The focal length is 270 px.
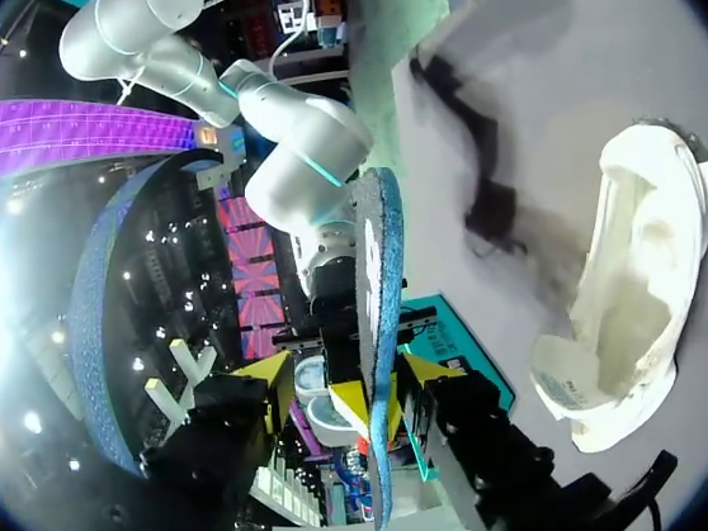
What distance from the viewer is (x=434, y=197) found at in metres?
0.611

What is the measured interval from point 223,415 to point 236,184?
23.772 ft

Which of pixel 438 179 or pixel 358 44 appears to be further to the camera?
pixel 358 44

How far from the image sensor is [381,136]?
3661mm

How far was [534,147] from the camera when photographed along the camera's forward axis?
0.815 feet

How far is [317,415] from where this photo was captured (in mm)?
5875

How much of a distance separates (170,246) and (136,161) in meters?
2.115

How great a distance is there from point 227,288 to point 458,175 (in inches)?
305.37

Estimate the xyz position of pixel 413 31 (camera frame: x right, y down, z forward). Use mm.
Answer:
(537, -2149, 1717)

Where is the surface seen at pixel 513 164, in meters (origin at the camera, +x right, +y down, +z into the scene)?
(0.217, -0.137, 0.300)

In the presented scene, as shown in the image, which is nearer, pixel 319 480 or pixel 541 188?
pixel 541 188

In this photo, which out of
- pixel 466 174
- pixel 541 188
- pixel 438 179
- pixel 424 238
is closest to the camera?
pixel 541 188

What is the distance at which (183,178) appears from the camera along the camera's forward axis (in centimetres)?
547.2

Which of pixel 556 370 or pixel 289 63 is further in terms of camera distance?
pixel 289 63

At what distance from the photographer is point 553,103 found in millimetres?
190

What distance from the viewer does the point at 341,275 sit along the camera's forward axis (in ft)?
0.812

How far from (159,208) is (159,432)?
4.876 meters

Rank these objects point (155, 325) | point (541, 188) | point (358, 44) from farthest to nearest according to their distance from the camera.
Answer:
point (155, 325) > point (358, 44) > point (541, 188)

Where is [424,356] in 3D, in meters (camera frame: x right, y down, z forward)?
(0.135, 0.177, 0.487)

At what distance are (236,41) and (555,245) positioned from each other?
23.449 ft

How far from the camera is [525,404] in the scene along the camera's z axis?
12.81 inches

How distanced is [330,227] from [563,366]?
279 millimetres

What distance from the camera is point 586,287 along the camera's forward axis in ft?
0.409
